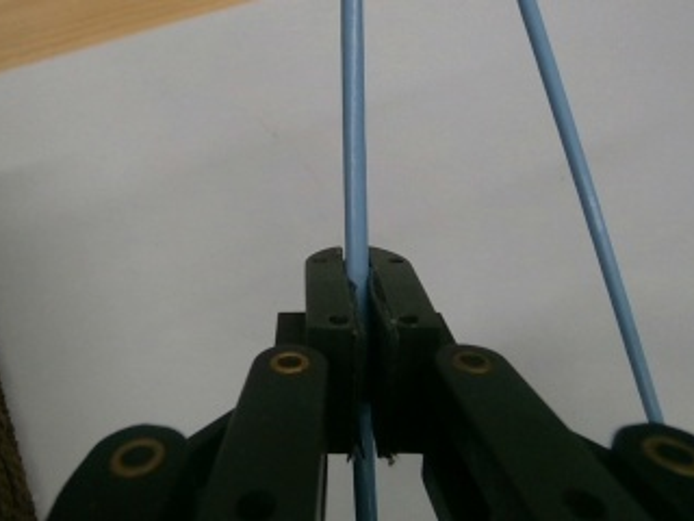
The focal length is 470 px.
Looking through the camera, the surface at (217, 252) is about 24 cm away.
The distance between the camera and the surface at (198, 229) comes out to 24 cm.
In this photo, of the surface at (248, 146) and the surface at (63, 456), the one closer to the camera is the surface at (63, 456).
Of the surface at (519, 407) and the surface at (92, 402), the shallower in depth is the surface at (519, 407).
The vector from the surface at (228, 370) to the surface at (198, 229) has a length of 7 cm.
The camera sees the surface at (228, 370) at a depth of 22 cm.
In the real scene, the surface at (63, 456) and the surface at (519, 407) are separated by 21 cm, point to point.
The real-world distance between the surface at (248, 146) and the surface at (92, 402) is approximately 15 cm.
